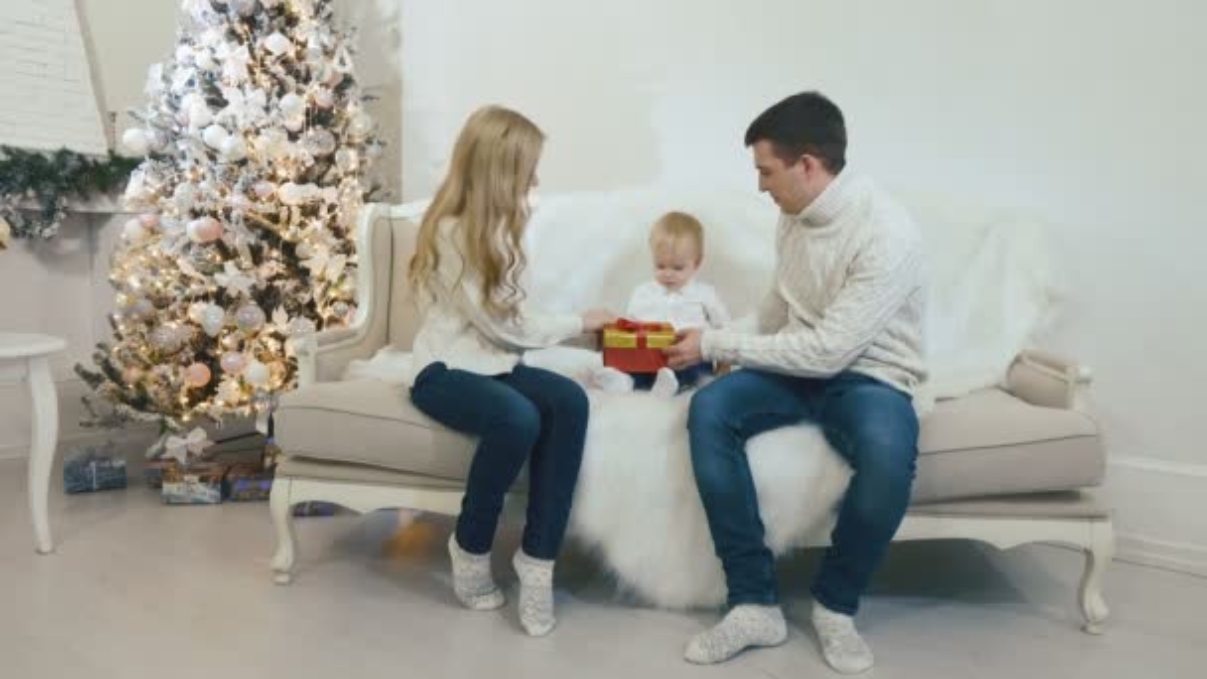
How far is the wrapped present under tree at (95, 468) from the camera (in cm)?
330.2
